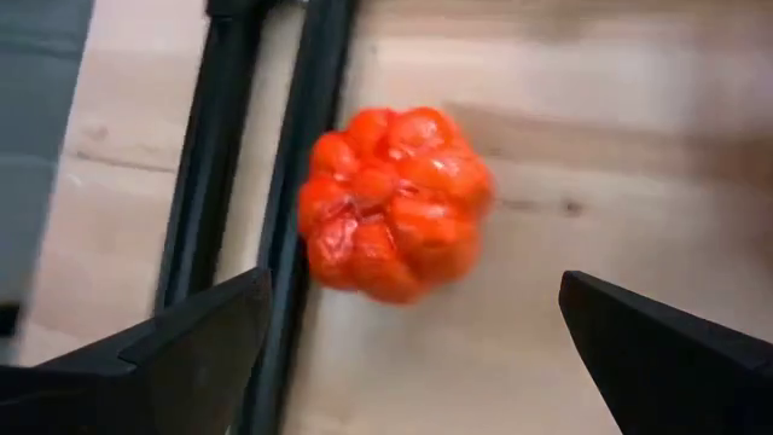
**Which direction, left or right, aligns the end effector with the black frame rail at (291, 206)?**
Should be left.

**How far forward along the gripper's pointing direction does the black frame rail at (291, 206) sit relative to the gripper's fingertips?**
Still 8.9cm.

